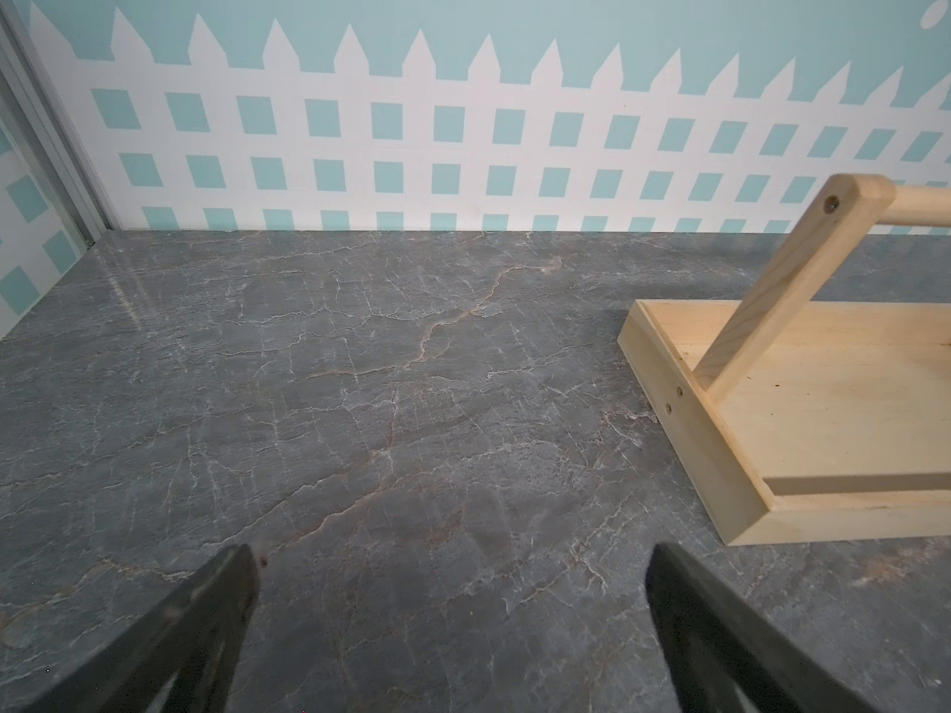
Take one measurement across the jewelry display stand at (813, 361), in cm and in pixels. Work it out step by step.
Real size ≈ 15.8 cm
Opposite edges: (813, 201), (813, 541)
Apparent size = 541 - 201 = 340 px
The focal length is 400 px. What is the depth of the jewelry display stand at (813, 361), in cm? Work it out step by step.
Depth = focal length · real size / apparent size = 400 · 15.8 / 340 = 18.6 cm
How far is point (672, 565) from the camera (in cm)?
8.6
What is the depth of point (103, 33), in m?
0.32
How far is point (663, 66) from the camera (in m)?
0.38
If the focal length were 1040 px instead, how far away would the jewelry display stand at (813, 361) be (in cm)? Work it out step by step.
Depth = focal length · real size / apparent size = 1040 · 15.8 / 340 = 48.3 cm
